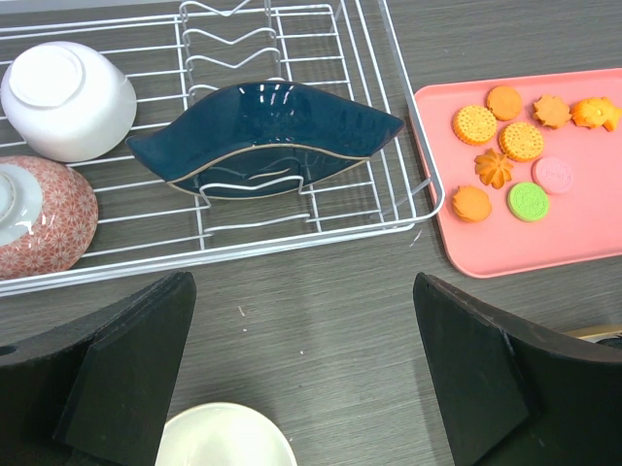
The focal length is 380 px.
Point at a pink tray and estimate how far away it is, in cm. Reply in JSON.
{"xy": [579, 230], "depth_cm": 40.4}
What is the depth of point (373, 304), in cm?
36.3
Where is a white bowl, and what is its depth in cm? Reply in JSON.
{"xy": [68, 99], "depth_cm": 30.9}
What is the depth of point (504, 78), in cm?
44.2
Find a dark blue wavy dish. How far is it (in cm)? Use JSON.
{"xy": [251, 135], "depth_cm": 25.3}
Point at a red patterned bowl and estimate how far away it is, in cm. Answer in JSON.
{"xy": [49, 203], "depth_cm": 29.7}
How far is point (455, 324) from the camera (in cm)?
10.9
